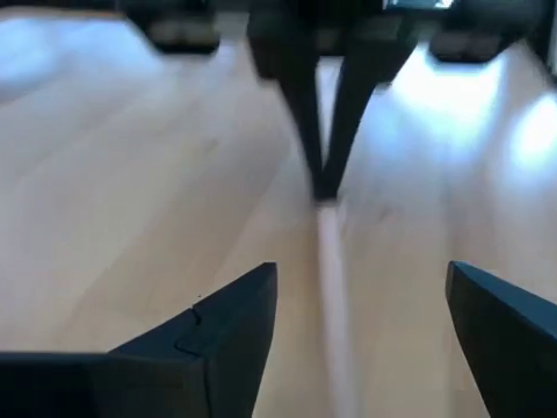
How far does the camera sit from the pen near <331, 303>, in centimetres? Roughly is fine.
15 cm
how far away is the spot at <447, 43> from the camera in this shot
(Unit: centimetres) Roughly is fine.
17 cm
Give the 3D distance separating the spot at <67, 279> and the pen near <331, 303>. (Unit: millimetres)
118 mm
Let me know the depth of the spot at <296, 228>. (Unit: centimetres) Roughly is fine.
20 cm
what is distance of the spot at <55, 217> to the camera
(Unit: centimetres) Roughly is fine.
21 cm
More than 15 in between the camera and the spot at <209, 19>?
no
